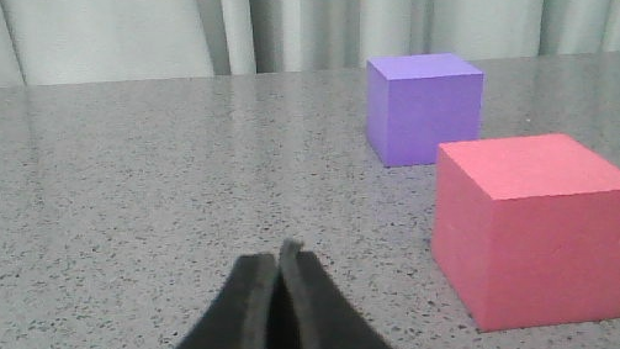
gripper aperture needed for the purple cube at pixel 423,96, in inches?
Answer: 3.0 inches.
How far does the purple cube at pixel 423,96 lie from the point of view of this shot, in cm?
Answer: 38.0 centimetres.
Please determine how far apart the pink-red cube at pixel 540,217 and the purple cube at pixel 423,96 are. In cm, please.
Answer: 16.7 centimetres.
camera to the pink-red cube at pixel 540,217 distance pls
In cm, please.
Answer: 22.4 centimetres.
